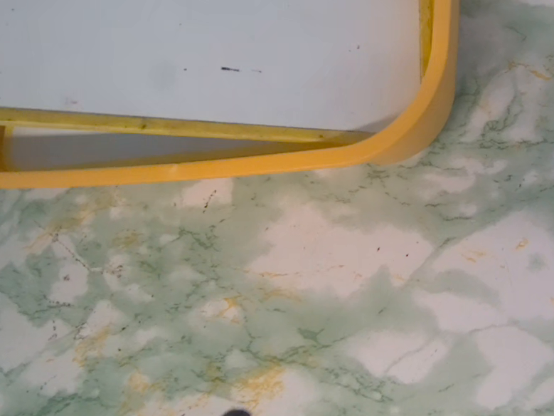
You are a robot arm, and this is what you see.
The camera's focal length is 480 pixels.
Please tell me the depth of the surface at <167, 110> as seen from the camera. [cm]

21.9

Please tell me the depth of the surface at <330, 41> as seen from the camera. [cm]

21.5

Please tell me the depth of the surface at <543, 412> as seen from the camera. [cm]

21.4

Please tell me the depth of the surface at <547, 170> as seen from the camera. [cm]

22.4

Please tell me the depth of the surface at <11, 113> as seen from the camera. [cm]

22.9

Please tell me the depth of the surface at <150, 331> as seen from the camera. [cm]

34.2

